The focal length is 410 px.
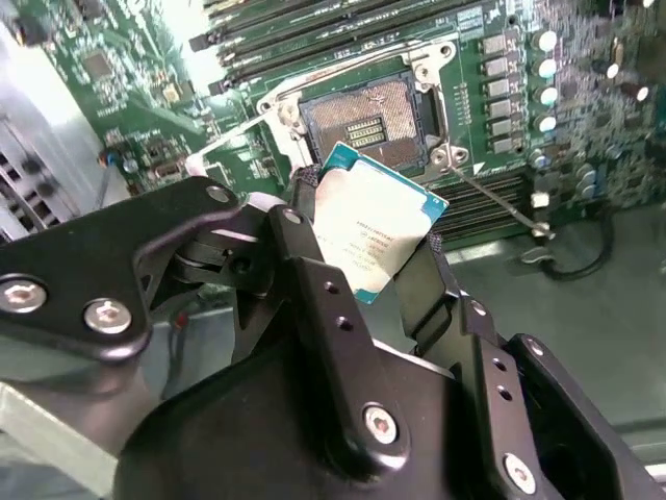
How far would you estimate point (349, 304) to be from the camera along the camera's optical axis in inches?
3.35

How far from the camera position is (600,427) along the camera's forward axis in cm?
9.2

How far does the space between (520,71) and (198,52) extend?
0.16 metres

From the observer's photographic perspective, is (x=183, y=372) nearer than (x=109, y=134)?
No

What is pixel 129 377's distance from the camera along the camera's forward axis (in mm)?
63

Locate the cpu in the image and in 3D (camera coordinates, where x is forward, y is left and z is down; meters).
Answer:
(369,234), at (0.149, -0.014, -0.005)

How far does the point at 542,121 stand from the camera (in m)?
0.21

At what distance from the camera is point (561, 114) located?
0.21 meters

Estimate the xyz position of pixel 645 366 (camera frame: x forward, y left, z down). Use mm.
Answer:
(174, -134, 51)

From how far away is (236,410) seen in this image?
0.200ft

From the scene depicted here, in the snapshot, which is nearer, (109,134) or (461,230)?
(109,134)

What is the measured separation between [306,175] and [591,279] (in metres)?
0.17

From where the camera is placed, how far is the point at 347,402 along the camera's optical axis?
0.06 m

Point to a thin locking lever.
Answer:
[500, 203]

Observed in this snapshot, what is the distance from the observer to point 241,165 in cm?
23.5

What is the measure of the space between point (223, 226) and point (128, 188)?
0.17m

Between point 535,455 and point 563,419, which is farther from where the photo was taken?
point 563,419

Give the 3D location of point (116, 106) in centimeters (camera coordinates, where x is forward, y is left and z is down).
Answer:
(21.7, 11.5, -7.5)

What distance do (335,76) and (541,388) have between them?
0.17 m
